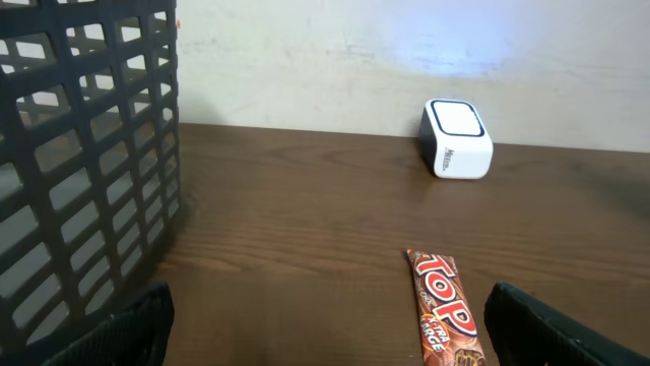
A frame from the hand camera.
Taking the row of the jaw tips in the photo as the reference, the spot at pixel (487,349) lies below it.
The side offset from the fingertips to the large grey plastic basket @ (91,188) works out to 14 centimetres to the left.
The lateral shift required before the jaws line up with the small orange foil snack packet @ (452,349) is 10 centimetres to the right.
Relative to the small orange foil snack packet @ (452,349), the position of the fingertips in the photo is higher.
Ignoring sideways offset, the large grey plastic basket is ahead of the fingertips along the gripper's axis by 10 centimetres.
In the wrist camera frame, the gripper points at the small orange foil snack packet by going down.
